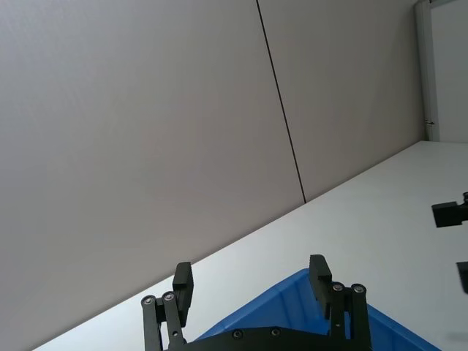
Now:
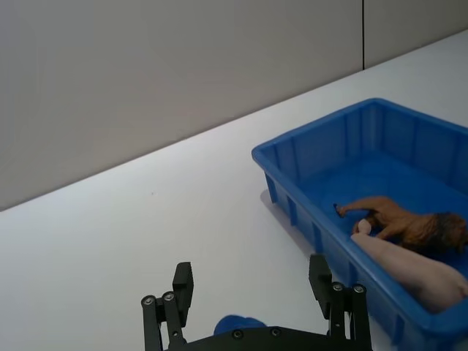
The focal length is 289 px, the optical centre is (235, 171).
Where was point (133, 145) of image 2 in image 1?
[64, 320]
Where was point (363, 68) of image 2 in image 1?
[305, 201]
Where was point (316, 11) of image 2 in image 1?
[251, 160]
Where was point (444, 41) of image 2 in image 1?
[371, 169]
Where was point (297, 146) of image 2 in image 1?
hidden
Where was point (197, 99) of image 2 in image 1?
[139, 257]
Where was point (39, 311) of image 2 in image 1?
out of view
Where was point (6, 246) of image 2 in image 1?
out of view
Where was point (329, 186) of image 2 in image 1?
out of view
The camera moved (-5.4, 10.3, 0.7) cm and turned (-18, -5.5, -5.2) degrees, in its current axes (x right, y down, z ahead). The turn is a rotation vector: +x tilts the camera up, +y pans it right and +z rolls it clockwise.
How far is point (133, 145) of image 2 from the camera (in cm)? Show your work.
Match in image 1: (64, 320)
Lens distortion: small
Without the rotation = (64, 320) rotated by (18, 5.5, 5.2) degrees = (106, 202)
Disparity in y = 202 − 145 = 57 px
Pixels from centre = 202 − 171 = 31 px
Depth = (focal length × move down − pixels from centre × move ahead) / disparity = (289 × 10.3 − 31 × 0.7) / 57 = (2976.7 − 21.7) / 57 = 2955 / 57 = 51.8 cm
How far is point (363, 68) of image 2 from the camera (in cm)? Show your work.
Match in image 1: (305, 201)
Lens distortion: small
Without the rotation = (305, 201) rotated by (18, 5.5, 5.2) degrees = (338, 117)
Disparity in y = 117 − 68 = 49 px
Pixels from centre = 117 − 171 = -54 px
Depth = (focal length × move down − pixels from centre × move ahead) / disparity = (289 × 10.3 − (-54) × 0.7) / 49 = (2976.7 − (-37.8)) / 49 = 3014.5 / 49 = 61.5 cm
